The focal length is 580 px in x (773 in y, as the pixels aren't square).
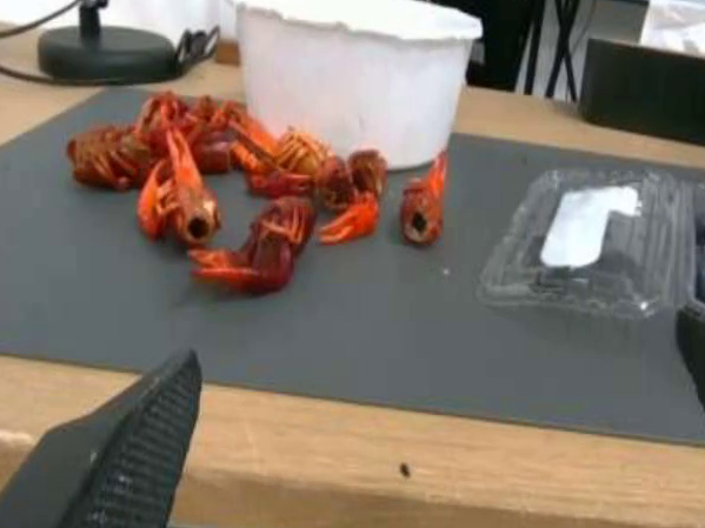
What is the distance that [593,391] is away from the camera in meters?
0.27

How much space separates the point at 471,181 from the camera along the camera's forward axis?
0.49 meters

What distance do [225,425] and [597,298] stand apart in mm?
204

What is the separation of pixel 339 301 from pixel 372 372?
54mm

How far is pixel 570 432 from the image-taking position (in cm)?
24.2

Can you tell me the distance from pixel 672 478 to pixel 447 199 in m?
0.26

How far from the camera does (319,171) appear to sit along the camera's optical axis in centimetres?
41.3

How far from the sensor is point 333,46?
43.3 cm

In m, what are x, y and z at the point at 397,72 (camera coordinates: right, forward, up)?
(0.034, 0.442, 0.108)

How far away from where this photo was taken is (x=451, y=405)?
0.824 feet

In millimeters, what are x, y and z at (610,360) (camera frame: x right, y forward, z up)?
(133, 289, -37)

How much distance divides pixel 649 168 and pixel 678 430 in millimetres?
389

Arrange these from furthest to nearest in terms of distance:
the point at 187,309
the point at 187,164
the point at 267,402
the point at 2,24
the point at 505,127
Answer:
the point at 2,24, the point at 505,127, the point at 187,164, the point at 187,309, the point at 267,402

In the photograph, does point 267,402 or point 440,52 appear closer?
point 267,402

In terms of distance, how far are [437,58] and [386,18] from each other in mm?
177

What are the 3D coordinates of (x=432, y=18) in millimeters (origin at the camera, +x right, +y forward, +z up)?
(81, 585, 185)

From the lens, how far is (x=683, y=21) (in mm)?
703

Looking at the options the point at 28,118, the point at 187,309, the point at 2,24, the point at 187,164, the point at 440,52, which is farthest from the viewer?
the point at 2,24

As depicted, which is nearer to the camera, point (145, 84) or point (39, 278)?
point (39, 278)

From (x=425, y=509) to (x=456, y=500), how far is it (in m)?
0.01

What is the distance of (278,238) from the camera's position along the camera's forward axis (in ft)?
1.06

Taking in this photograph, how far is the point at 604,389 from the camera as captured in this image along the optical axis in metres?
0.27

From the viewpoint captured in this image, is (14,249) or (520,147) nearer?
(14,249)
